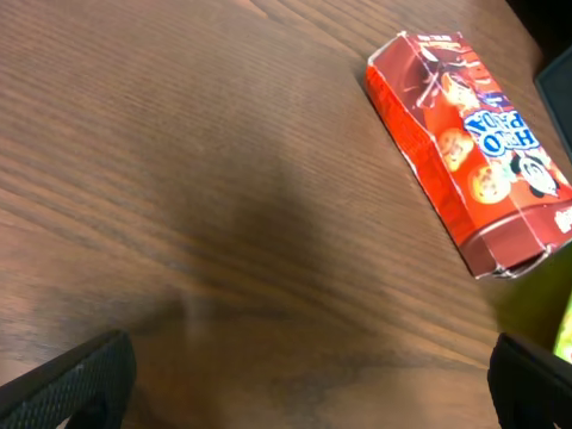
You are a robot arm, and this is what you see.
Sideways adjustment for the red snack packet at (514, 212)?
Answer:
right 10.2 cm
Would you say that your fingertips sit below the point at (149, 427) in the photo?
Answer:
no
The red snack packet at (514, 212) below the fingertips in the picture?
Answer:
no
